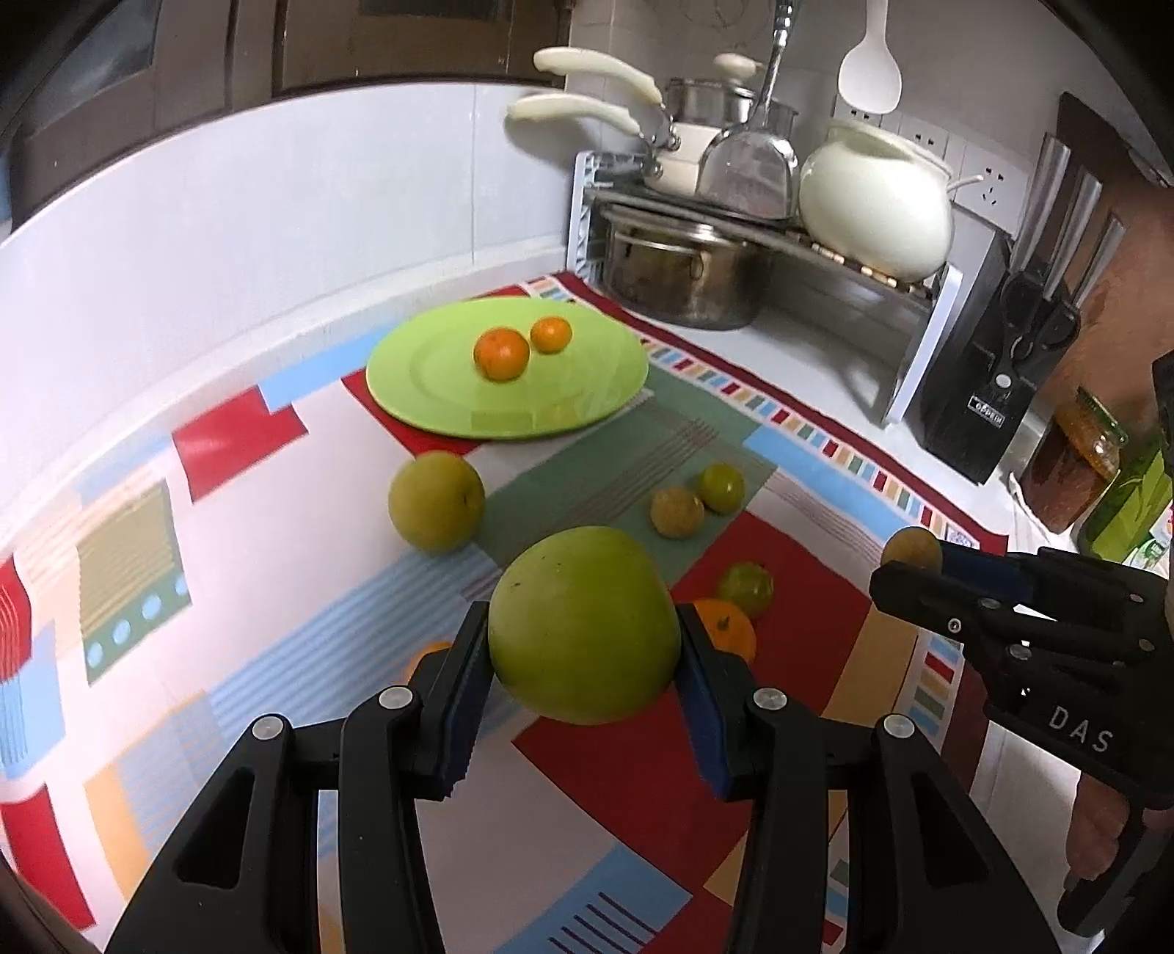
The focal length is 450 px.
Which side should I shove the patterned cloth located at (x=230, y=571) from, right or left, so it slides out of the frame across the closer side edge?
A) right B) left
A) right
If a depth image from this camera shows near things brighter, would the green apple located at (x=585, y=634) appear darker than the larger orange located at (x=499, y=352)?
A) yes B) no
B) no
Going from the bottom of the image toward the top, which do you get to later: the larger orange located at (x=499, y=352) or the green apple?
A) the larger orange B) the green apple
A) the larger orange
